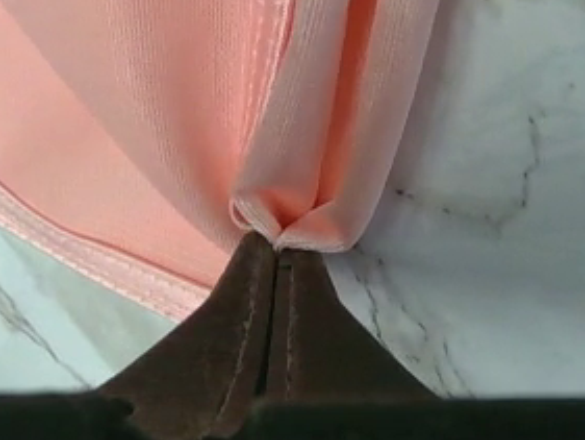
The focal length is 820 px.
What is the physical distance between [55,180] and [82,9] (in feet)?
0.157

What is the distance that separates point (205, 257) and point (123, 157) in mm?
25

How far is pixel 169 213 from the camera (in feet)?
0.532

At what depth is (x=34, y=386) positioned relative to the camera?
0.257 m

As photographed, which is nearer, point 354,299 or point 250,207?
point 250,207

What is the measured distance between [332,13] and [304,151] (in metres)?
0.024

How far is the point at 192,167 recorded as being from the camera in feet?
0.461

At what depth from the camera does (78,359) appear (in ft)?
0.754

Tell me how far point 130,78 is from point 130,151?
0.067ft

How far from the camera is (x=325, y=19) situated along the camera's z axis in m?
0.110

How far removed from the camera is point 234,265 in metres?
0.127

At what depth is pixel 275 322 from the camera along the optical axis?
0.337 ft

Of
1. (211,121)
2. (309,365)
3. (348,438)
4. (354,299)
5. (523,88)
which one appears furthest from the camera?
(354,299)

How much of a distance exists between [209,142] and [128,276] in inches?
2.20

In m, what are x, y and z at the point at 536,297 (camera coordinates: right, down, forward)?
(0.040, 0.012, 0.133)

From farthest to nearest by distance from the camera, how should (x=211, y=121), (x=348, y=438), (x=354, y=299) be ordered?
(x=354, y=299) > (x=211, y=121) > (x=348, y=438)

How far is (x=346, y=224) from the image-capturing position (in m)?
0.134

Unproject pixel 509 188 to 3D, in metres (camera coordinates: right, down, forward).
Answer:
(0.033, -0.005, 0.122)

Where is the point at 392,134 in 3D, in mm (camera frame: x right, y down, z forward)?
(15, -13, 122)

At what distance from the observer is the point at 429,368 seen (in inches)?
6.22

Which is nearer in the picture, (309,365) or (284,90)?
(309,365)

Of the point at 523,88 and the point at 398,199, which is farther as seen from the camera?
the point at 398,199

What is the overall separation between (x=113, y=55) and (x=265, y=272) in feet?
0.150
